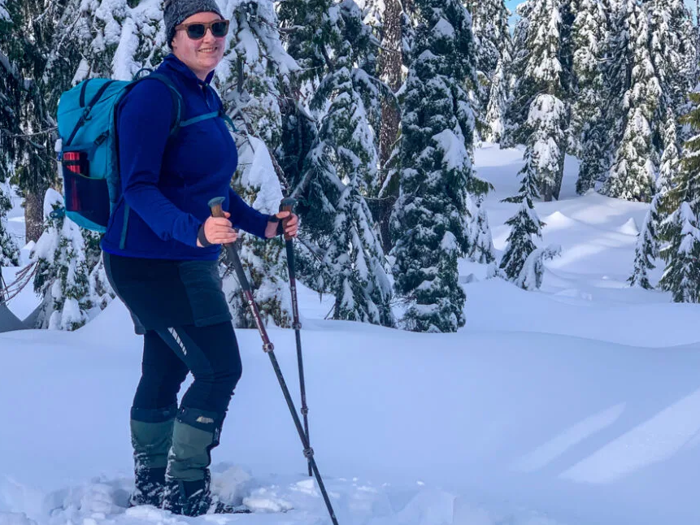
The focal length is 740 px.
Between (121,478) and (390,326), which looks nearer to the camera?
(121,478)

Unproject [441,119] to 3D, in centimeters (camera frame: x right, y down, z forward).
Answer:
(179, -281, 1456)

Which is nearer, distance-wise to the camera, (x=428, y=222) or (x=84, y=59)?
(x=84, y=59)

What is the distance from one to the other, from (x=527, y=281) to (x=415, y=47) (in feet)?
32.5

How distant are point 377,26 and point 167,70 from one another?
42.3 feet

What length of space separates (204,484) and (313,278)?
965 cm

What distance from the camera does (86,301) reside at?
8837 millimetres

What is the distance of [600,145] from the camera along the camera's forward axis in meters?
39.0

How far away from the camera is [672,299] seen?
22.1 m

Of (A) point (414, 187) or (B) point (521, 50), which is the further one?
(B) point (521, 50)

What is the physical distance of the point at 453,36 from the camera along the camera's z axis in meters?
14.4

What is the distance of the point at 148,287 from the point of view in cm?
323

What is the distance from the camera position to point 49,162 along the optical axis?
9.62 metres

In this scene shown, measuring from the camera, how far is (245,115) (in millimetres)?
8001

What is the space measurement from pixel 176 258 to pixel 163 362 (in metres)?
0.55

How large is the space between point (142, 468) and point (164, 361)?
54 centimetres

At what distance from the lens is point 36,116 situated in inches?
362

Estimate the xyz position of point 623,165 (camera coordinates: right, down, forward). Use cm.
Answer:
(1314, -467, 3552)

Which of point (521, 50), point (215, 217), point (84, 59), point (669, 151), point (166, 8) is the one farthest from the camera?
point (521, 50)

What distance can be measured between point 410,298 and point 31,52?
8499 mm

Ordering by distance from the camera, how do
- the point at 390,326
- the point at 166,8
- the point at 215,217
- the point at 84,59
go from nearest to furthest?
the point at 215,217 → the point at 166,8 → the point at 84,59 → the point at 390,326

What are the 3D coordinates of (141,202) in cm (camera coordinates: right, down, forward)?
(-83, -24, 294)

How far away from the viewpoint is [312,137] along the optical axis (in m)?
11.0
